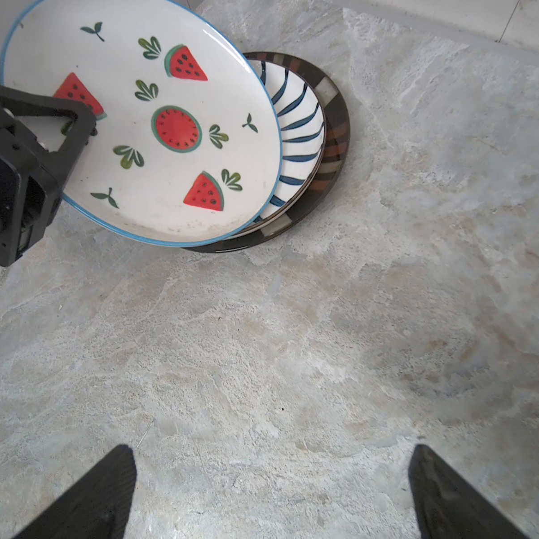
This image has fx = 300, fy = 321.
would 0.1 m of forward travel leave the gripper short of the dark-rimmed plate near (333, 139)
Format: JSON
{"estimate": true}

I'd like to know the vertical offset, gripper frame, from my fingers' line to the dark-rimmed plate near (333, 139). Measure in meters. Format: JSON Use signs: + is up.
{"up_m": 0.078}

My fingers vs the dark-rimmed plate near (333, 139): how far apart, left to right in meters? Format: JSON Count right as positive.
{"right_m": 0.069}

